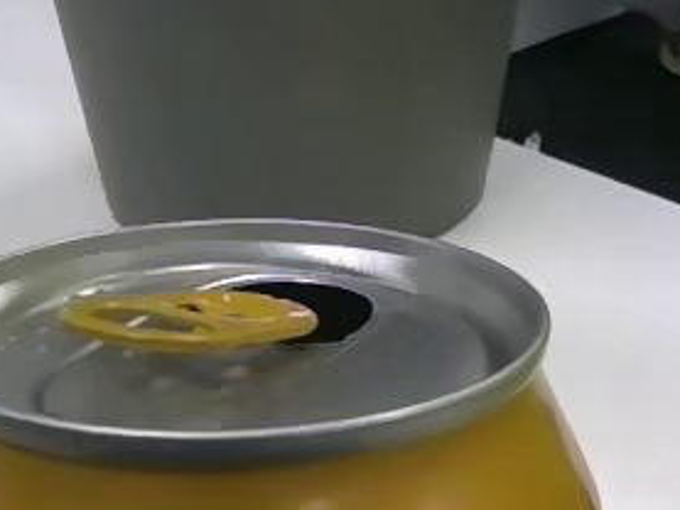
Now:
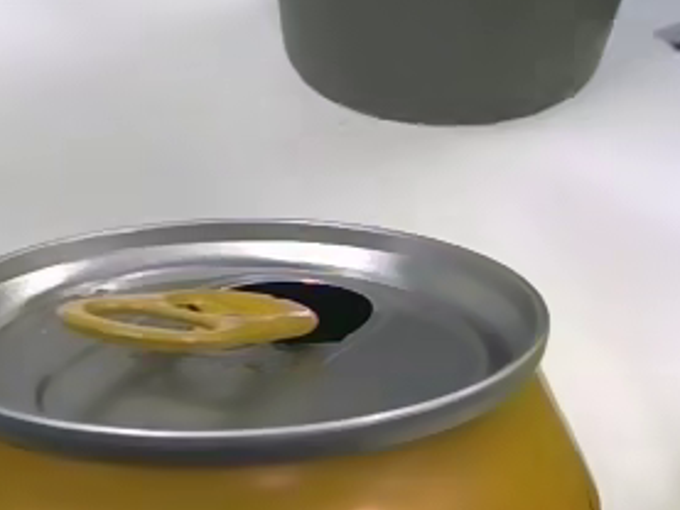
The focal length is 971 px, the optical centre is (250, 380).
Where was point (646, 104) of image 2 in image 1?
[548, 215]
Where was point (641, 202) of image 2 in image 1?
[592, 316]
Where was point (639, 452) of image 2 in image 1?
out of view
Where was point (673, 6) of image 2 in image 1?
hidden
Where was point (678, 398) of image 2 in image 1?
out of view
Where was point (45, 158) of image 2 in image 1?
out of view
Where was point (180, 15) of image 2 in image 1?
out of view
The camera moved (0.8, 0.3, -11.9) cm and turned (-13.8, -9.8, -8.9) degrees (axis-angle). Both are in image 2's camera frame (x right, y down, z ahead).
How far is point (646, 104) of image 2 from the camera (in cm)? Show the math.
In image 1: (548, 215)
Lens distortion: small
Corrected for the turn = (548, 215) rotated by (13.8, 9.8, 8.9) degrees = (818, 7)
Shift in x = 818 - 646 = 172 px
Pixels from centre = 818 - 250 = 568 px
Depth = (focal length × move right - pixels from centre × move ahead) / shift = (971 × 0.8 - 568 × (-11.9)) / 172 = (776.8 - (-6759.2)) / 172 = 7536 / 172 = 43.8 cm
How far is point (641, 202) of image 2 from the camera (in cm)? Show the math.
In image 1: (592, 316)
Lens distortion: small
Corrected for the turn = (592, 316) rotated by (13.8, 9.8, 8.9) degrees = (838, 133)
Shift in x = 838 - 641 = 197 px
Pixels from centre = 838 - 250 = 588 px
Depth = (focal length × move right - pixels from centre × move ahead) / shift = (971 × 0.8 - 588 × (-11.9)) / 197 = (776.8 - (-6997.2)) / 197 = 7774 / 197 = 39.5 cm
